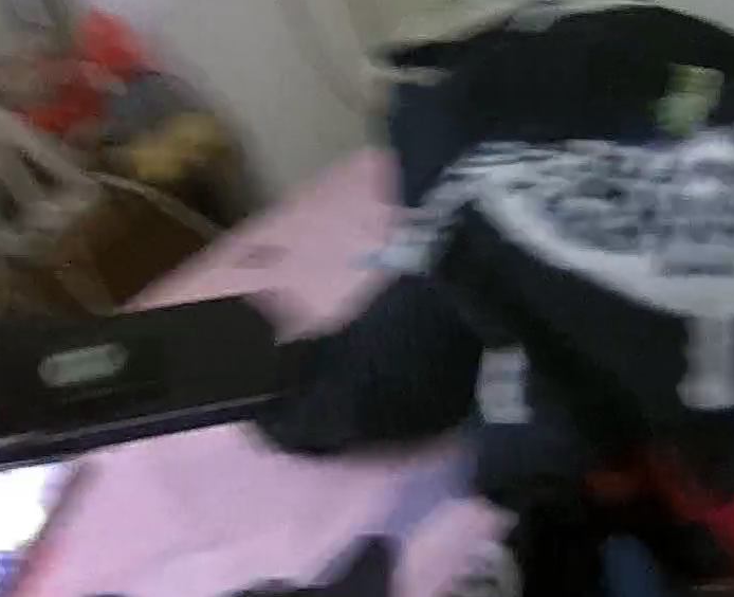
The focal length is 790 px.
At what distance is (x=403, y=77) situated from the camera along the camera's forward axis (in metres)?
0.45

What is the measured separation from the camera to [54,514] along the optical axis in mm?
332

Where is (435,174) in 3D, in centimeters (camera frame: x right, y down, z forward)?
(3.2, -6.1, 38.0)

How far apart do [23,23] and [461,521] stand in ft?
2.69

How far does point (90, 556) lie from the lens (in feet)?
0.97

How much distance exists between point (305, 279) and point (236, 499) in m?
0.15

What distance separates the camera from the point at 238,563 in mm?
253

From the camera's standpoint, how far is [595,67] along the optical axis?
0.35 m

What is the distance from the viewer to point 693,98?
31.5 centimetres

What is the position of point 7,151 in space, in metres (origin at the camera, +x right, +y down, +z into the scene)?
(-0.322, -0.132, 0.639)

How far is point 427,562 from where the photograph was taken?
215mm

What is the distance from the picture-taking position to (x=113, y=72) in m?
0.70

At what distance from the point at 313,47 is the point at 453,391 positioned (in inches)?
19.25

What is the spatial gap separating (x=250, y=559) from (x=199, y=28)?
509 mm

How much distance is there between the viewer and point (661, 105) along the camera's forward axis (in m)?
0.32

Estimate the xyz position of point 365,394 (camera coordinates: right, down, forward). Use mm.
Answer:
(-1, 32, 261)
